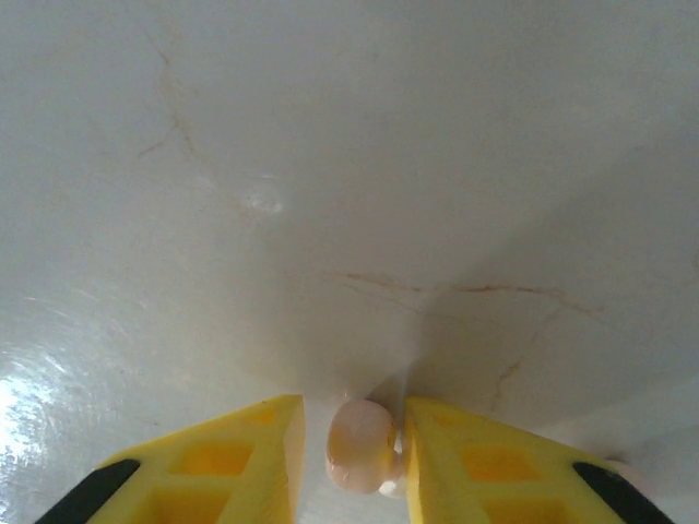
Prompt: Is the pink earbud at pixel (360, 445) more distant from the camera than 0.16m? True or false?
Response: false

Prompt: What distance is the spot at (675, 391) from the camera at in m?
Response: 0.077m

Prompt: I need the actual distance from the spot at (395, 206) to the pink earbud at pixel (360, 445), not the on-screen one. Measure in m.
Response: 0.050m

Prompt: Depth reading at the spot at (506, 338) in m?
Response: 0.078m

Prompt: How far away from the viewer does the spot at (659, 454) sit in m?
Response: 0.086m

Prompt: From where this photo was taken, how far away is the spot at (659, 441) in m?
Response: 0.084m

